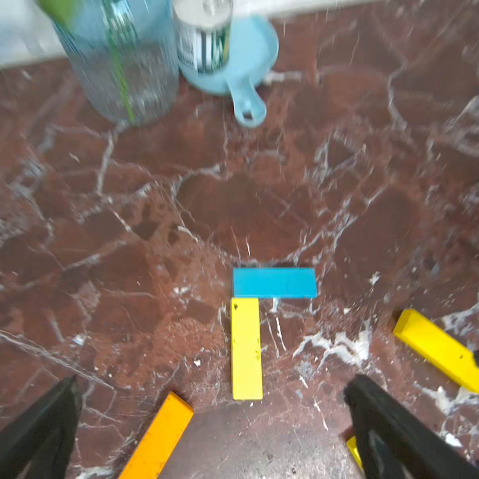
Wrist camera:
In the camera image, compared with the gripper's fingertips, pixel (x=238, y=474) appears lower.
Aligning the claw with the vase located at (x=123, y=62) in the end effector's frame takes 0.096 m to the left and 0.116 m up.
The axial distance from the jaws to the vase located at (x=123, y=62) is 0.270 m.
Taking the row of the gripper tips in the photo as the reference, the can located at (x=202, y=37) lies above it.
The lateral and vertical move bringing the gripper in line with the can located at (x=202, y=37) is 0.014 m to the left and 0.144 m up.
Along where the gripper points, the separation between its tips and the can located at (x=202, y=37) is 0.331 m.
